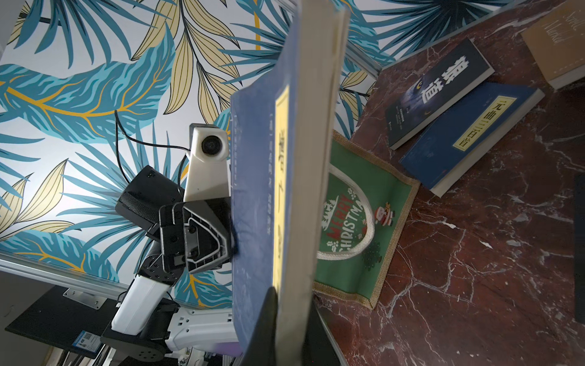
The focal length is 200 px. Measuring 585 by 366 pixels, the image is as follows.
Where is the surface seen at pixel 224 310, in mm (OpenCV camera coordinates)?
(-141, 274, 461)

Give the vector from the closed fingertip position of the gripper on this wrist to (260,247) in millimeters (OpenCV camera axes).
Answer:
(-16, -15, 24)

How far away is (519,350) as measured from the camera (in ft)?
0.738

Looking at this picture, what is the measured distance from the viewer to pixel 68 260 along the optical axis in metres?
0.616

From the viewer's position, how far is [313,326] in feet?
0.230

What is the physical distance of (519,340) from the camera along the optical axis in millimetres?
228

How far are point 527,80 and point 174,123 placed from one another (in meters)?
0.784

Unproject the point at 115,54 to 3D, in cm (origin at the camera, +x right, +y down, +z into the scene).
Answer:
(-47.2, -32.1, 56.5)

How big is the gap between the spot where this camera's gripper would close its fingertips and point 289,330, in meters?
0.031

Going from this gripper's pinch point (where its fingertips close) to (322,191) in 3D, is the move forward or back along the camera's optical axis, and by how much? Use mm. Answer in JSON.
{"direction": "back", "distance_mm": 38}

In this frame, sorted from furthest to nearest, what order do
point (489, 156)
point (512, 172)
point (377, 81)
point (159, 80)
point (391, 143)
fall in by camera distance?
point (377, 81)
point (159, 80)
point (391, 143)
point (489, 156)
point (512, 172)

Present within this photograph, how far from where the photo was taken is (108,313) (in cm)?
71.0

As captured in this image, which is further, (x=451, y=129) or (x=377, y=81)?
(x=377, y=81)

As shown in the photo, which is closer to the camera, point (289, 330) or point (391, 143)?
point (289, 330)

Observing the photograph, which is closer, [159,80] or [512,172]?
[512,172]

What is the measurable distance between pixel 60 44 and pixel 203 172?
66.3 centimetres

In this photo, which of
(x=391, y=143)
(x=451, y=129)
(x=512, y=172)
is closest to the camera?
(x=512, y=172)

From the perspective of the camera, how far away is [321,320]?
73 mm

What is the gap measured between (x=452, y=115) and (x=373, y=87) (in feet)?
1.239

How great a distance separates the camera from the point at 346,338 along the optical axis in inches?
16.66

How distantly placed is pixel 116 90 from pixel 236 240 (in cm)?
65.8

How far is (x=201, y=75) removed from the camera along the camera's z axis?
0.633m

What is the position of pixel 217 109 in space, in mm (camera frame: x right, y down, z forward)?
(-225, -209, 659)

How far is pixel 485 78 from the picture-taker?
35.7 centimetres

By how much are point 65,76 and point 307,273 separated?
81.3 centimetres

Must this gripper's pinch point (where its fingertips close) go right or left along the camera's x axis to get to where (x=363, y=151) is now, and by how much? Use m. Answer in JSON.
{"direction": "right", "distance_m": 0.137}

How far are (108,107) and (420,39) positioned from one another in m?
0.899
